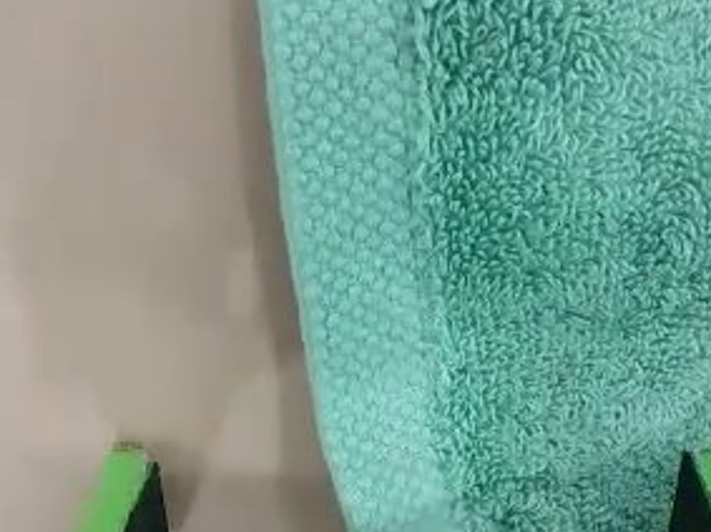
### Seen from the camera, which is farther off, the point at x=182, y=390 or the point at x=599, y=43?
The point at x=182, y=390

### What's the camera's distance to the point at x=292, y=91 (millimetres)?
Approx. 115 mm

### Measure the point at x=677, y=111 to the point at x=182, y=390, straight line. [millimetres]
Approx. 84 mm

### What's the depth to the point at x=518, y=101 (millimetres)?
Approx. 115 mm

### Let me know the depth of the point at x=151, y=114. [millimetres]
Approx. 121 mm

